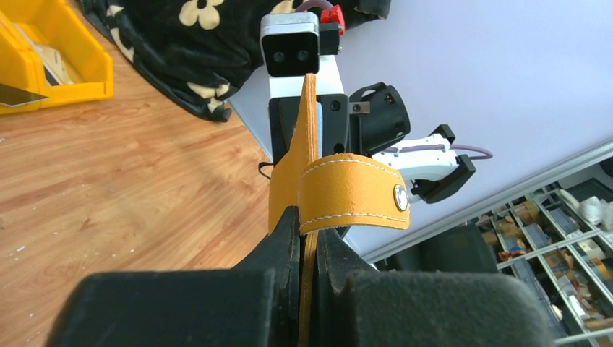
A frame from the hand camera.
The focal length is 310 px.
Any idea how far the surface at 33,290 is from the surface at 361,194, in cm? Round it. Roughly 44 cm.
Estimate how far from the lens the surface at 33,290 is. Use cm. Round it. Roughly 35 cm.
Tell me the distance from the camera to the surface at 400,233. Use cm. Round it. Roughly 94 cm.
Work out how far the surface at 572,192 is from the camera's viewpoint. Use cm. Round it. Roughly 497 cm.
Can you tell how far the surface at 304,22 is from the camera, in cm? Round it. Roughly 22 cm.
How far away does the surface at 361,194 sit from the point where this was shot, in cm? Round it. Roughly 9 cm.
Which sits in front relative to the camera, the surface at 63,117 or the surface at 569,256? The surface at 63,117.
